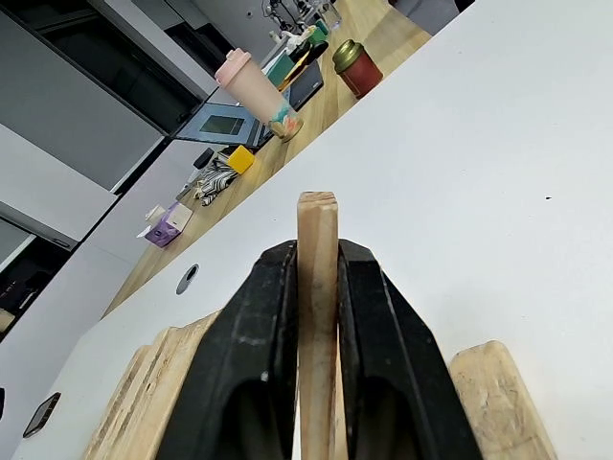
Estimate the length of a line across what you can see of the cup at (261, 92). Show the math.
Physical span ~ 6.9 cm
Edges: (247, 108), (271, 83)
Span in pixels = sqrt((271 - 247)**2 + (108 - 83)**2) = 35 px
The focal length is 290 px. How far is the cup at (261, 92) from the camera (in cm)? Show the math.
Depth = focal length * physical span / span in pixels = 290 * 6.9 / 35 = 57.2 cm
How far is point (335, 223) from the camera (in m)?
0.083
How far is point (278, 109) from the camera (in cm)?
58.7
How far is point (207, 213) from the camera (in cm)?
78.0
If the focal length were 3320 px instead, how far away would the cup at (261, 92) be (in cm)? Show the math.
Depth = focal length * physical span / span in pixels = 3320 * 6.9 / 35 = 654.5 cm
